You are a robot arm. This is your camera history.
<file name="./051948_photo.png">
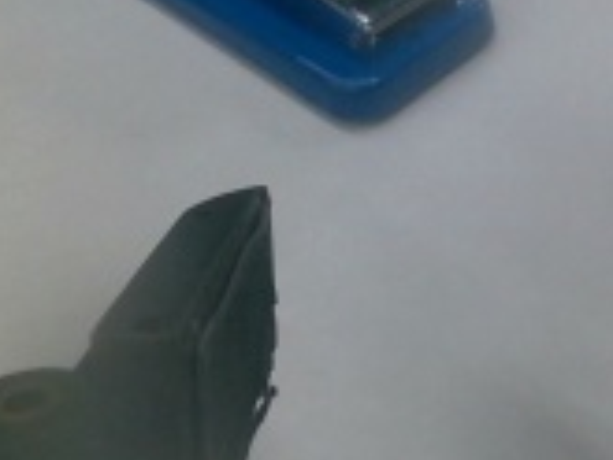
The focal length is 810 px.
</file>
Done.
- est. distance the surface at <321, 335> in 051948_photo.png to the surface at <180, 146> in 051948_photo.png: 5.9 centimetres.
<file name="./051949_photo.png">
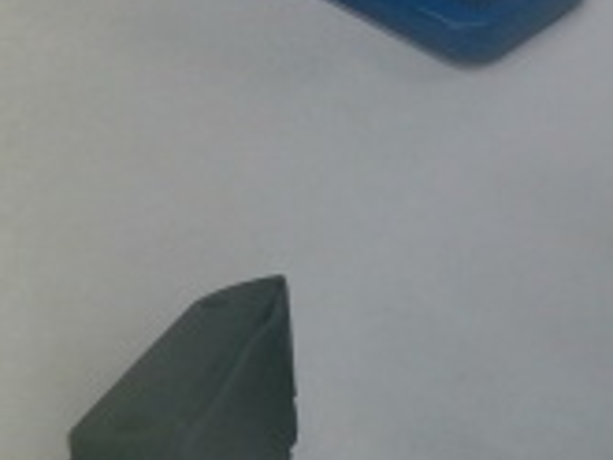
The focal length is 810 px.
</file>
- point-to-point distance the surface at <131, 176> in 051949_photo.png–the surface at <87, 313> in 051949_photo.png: 3.9 centimetres.
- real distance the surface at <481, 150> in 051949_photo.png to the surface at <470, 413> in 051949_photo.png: 6.8 centimetres.
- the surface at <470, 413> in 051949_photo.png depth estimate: 14.0 centimetres.
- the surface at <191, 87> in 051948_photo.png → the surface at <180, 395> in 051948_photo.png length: 13.3 centimetres.
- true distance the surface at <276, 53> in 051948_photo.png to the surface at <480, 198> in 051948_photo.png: 5.8 centimetres.
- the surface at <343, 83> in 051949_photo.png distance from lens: 20.9 centimetres.
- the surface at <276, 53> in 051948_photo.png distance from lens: 18.3 centimetres.
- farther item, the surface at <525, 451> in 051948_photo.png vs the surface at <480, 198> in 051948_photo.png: The surface at <480, 198> in 051948_photo.png.
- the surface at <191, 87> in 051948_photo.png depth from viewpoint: 19.4 centimetres.
